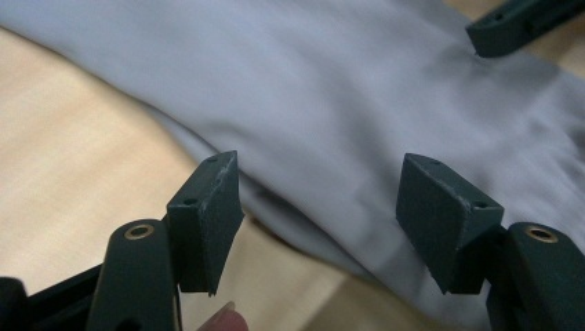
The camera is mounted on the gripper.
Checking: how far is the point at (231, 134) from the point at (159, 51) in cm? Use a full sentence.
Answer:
Taking depth into account, the point at (231, 134) and the point at (159, 51) are 7.6cm apart.
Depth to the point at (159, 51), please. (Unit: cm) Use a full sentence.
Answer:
From where the picture was taken, the point at (159, 51) is about 16.0cm away.
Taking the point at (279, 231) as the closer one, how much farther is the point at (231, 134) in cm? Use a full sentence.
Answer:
The front-to-back separation from the point at (279, 231) back to the point at (231, 134) is 2.2cm.
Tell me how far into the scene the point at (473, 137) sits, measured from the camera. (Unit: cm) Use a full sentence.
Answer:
The scene depth at the point at (473, 137) is 13.5cm.
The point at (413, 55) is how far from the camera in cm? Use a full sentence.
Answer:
The depth of the point at (413, 55) is 16.4cm.
